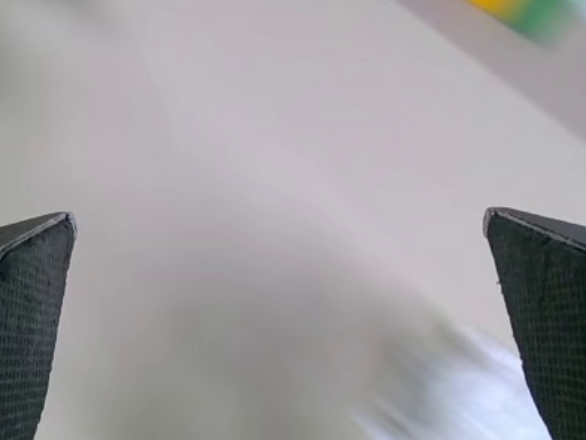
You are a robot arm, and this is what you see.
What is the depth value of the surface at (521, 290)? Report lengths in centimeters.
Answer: 9.6 cm
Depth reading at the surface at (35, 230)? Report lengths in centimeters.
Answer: 8.4 cm
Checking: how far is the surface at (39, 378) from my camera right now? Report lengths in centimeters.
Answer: 8.2 cm
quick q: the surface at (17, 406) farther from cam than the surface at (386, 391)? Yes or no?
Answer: no
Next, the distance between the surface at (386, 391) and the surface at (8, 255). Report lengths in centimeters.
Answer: 18.9 cm
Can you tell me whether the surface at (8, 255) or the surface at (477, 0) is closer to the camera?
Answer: the surface at (8, 255)
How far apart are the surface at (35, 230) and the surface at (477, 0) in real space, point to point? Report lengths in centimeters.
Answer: 49.3 cm
